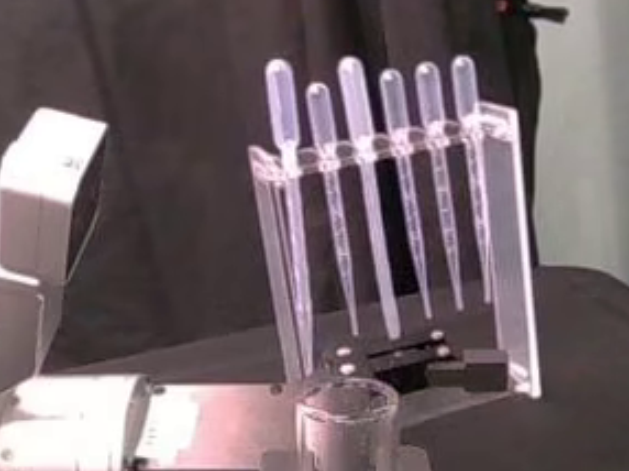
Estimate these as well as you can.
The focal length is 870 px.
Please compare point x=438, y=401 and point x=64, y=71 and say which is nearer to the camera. Should be point x=438, y=401.
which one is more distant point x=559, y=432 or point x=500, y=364 The farther one is point x=559, y=432.
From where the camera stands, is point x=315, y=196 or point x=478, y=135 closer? Point x=478, y=135.
